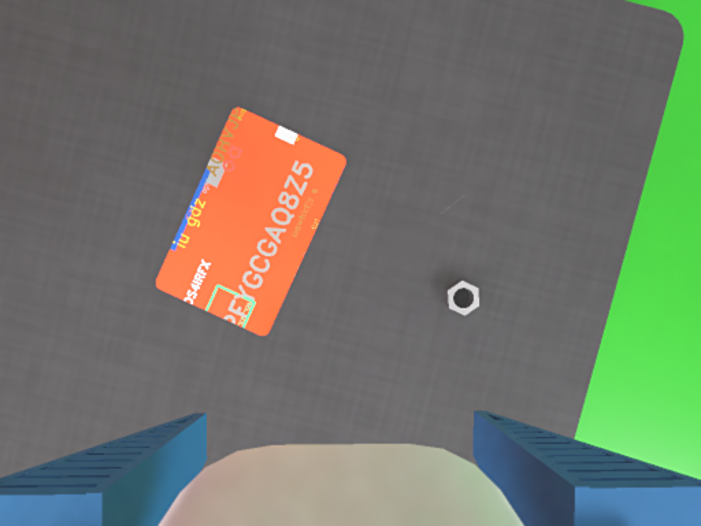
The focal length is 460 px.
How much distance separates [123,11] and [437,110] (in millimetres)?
141

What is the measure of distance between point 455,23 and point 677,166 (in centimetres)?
11.5

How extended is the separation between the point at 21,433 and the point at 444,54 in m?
0.249

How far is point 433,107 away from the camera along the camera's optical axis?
198 mm

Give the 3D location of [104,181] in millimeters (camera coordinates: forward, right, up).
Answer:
(200, -107, 35)

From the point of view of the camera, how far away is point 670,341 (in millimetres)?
203

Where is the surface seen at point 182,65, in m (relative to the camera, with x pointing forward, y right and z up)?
(0.198, -0.072, 0.085)

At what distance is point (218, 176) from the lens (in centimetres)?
19.9

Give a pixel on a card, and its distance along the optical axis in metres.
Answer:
(251, 221), 0.199 metres

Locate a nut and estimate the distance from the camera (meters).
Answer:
(468, 304), 0.197 meters

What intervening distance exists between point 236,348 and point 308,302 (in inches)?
1.49

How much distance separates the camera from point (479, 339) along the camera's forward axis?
20.1 cm

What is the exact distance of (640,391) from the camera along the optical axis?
0.203 m

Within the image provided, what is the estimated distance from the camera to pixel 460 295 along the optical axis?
200mm

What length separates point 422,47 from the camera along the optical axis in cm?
19.7

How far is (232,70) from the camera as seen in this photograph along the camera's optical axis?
198mm
